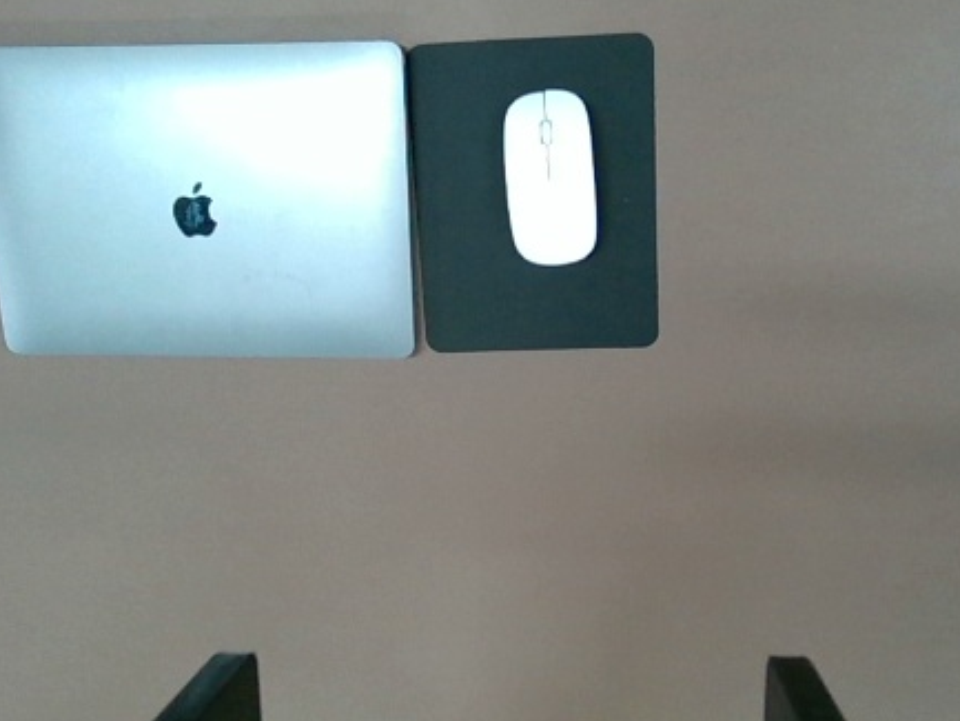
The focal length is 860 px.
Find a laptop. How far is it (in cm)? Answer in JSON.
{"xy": [191, 198], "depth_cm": 58.9}
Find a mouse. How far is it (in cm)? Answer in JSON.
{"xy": [550, 194], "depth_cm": 57.3}
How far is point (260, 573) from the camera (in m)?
0.66
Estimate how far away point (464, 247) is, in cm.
59.6
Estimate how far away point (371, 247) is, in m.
0.59
